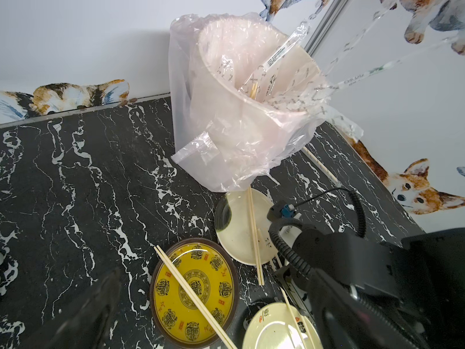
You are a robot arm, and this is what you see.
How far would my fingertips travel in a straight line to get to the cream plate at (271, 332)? 0.326 m
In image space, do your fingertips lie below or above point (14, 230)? below
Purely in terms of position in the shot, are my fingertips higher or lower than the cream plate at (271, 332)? higher
